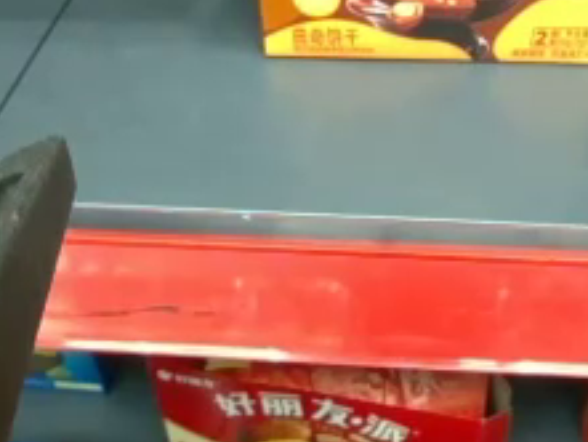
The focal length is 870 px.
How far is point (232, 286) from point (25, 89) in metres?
0.127

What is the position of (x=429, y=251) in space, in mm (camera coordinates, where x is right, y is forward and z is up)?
(43, 271, -10)

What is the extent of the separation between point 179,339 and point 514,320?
0.363 feet

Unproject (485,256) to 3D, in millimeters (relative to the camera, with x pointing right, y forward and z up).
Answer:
(60, 266, -11)

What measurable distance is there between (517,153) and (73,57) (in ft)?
0.610

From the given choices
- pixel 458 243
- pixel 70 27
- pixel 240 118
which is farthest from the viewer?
pixel 70 27

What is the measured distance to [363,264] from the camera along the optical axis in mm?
274

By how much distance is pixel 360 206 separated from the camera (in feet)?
0.927

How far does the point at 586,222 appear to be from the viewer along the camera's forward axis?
10.62 inches

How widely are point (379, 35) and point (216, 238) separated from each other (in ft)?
0.366

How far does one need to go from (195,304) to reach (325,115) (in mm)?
85

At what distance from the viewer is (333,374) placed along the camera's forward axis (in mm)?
608

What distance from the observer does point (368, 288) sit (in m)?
0.278

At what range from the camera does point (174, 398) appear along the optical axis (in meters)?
0.666

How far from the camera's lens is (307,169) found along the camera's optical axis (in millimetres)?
299

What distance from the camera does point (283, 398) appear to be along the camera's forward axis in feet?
2.063

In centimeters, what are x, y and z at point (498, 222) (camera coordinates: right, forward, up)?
(6.5, 27.2, 0.0)

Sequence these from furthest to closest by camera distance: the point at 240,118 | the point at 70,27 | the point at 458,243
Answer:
the point at 70,27, the point at 240,118, the point at 458,243

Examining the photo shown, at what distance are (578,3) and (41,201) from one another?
256 millimetres

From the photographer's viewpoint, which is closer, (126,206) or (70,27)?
(126,206)

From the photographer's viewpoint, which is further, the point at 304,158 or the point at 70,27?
the point at 70,27

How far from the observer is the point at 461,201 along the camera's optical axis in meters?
0.282
